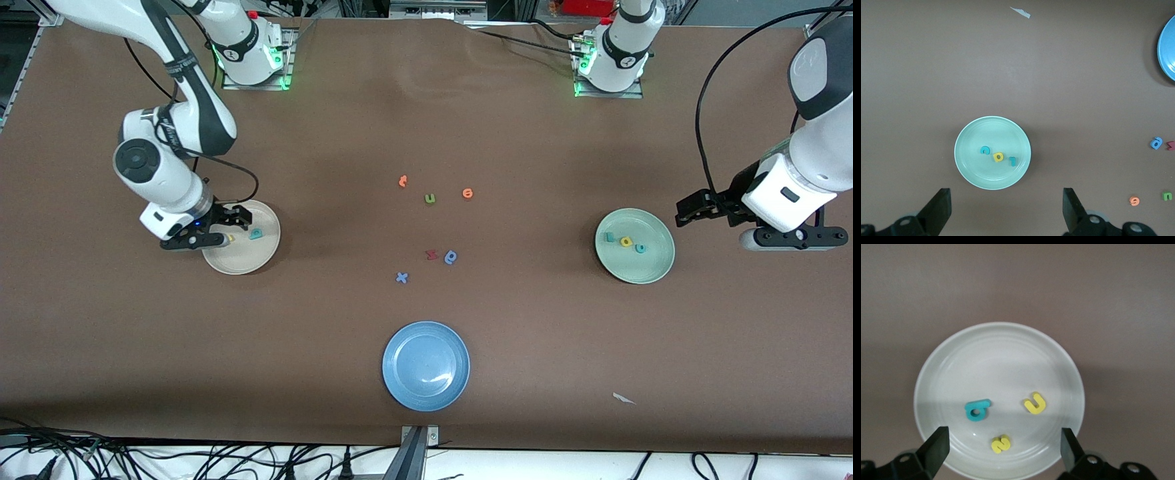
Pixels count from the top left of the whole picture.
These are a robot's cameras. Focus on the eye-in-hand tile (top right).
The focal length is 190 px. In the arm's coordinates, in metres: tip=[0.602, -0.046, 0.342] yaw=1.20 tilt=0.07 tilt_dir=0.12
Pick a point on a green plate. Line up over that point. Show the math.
Green plate: at (992, 133)
Going straight down, the gripper lands at: (1011, 125)
Gap right in the picture ≈ -0.049 m
Gap up in the picture ≈ -0.022 m
Picture right, in the arm's axes = (cos(yaw), sin(yaw)) = (cos(1.20), sin(1.20)) = (0.362, 0.932)
Picture up, in the arm's axes = (-sin(yaw), cos(yaw)) = (-0.932, 0.362)
Move = gap right × picture right + gap up × picture up = -0.049 × (0.362, 0.932) + (-0.022) × (-0.932, 0.362) = (0.003, -0.054) m
Goal = tip + move = (0.602, -0.046) + (0.003, -0.054) = (0.605, -0.100) m
Length of the move = √(0.003² + (-0.054)²) = 0.054 m
Lined up before the move (within 0.02 m)? 0.054 ≥ 0.02, so no
